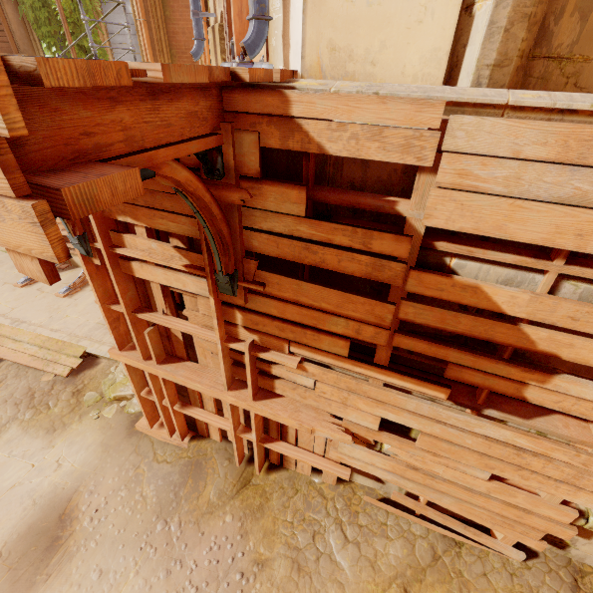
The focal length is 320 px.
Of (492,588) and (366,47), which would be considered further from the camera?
(492,588)

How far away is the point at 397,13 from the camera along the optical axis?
2.14m

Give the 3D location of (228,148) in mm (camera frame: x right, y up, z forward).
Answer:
(-441, 970, 2085)

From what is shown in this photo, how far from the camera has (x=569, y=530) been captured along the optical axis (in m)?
2.85

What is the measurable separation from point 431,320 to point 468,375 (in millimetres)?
561

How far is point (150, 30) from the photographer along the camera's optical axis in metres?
11.0

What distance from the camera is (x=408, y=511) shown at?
154 inches

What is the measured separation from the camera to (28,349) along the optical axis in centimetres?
704

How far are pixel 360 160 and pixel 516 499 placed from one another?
330cm

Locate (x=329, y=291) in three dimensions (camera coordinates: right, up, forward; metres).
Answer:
(0.26, 0.04, 2.46)

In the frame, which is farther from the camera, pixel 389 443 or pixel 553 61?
pixel 389 443

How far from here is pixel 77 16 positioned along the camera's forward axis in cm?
1101

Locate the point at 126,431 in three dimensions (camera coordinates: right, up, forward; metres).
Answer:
(-2.81, -2.21, 5.37)

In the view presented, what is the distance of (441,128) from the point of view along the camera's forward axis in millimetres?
1659

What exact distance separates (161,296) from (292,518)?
10.3ft

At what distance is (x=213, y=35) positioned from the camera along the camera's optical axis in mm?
4376

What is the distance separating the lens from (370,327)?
2.49 meters

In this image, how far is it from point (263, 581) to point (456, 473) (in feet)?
8.00

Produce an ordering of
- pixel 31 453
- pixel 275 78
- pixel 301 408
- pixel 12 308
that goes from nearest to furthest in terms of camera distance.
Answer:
pixel 275 78 < pixel 301 408 < pixel 31 453 < pixel 12 308

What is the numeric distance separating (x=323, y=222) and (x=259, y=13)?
159 cm

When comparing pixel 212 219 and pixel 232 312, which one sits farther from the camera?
pixel 232 312

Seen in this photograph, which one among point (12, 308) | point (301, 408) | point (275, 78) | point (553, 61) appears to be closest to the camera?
point (275, 78)

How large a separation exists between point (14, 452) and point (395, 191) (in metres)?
6.97
